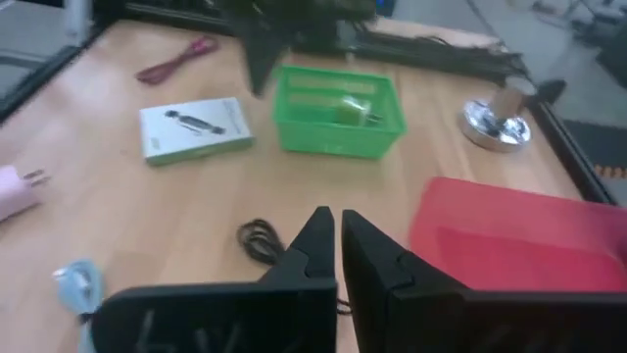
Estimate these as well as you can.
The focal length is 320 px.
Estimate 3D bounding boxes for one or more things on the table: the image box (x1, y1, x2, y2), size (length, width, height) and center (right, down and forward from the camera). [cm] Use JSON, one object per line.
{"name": "white box", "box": [140, 97, 254, 165], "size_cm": [11.7, 8.4, 1.6], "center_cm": [-14.1, -5.5, 38.1]}

